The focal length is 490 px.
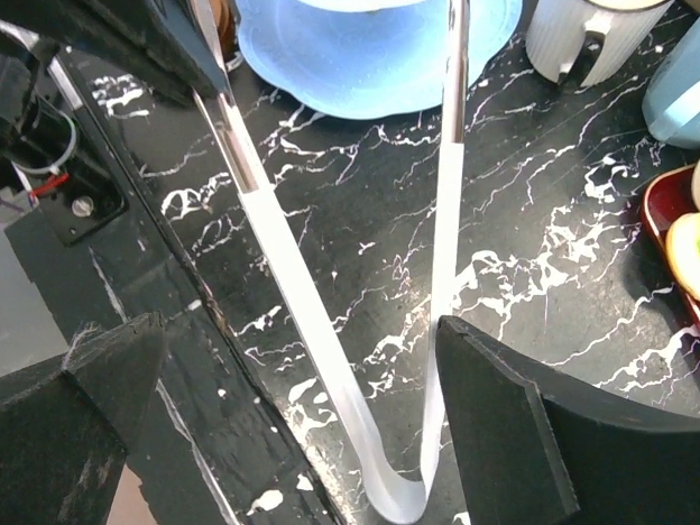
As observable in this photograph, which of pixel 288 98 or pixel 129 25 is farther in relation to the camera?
pixel 288 98

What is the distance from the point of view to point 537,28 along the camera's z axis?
1.353 feet

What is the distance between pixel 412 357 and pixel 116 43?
31.1 cm

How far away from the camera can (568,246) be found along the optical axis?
0.404 meters

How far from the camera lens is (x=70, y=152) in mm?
420

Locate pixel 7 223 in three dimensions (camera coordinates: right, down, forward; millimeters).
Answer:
(-324, -37, 438)

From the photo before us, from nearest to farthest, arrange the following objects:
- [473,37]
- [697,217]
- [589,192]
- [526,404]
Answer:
[526,404]
[697,217]
[589,192]
[473,37]

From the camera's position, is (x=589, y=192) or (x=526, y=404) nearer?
(x=526, y=404)

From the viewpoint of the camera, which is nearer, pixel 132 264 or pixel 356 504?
pixel 356 504

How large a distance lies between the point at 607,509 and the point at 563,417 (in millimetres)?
13

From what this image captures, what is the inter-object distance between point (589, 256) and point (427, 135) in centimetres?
16.7

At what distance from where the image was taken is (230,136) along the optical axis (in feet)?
0.560

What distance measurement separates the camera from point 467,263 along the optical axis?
40.5 centimetres

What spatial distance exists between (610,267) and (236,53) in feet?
1.262

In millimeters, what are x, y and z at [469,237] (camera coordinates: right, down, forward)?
(98, -21, 410)

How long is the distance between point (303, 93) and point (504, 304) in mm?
249

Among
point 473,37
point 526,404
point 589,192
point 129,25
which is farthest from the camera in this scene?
point 473,37

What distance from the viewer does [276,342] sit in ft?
1.303

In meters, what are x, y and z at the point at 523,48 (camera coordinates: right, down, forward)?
(0.156, -0.194, 0.450)

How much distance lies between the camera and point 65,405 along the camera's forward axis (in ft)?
0.293

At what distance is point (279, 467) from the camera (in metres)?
0.375

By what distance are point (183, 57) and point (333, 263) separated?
273mm

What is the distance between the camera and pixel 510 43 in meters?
0.452
